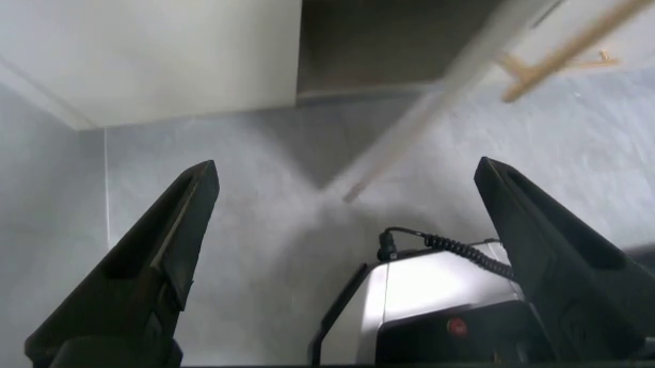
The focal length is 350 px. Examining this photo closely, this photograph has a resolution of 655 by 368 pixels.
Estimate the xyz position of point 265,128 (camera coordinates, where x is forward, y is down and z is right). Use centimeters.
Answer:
(84.6, -13.5, -14.9)

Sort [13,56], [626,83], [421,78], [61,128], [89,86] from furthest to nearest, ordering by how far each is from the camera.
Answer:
1. [626,83]
2. [421,78]
3. [61,128]
4. [89,86]
5. [13,56]

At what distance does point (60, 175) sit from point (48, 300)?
21.3 centimetres

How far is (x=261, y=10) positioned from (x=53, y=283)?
547 mm

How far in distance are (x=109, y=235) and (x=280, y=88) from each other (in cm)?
49.2

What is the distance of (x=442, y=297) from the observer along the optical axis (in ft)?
1.853

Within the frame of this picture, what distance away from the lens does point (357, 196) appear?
83.8 centimetres

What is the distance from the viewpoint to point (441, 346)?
53.7cm

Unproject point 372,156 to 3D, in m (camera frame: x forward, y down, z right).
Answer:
(0.866, -0.069, 0.115)

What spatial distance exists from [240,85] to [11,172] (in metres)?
0.374

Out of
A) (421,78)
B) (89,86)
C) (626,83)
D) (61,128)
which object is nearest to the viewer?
(89,86)

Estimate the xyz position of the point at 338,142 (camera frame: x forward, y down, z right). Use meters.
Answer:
(0.863, -0.103, 0.030)

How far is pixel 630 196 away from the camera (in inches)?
36.65

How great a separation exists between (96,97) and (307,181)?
0.450 metres

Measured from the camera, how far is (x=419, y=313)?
563 mm

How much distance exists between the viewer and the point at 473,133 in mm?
909

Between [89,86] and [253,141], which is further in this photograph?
[253,141]

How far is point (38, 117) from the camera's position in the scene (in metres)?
0.572

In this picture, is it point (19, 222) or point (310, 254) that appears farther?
point (310, 254)

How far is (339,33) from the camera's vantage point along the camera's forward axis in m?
0.740

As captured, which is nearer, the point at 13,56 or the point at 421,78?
the point at 13,56

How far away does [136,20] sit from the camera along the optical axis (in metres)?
0.439

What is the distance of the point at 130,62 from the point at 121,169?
0.358 meters
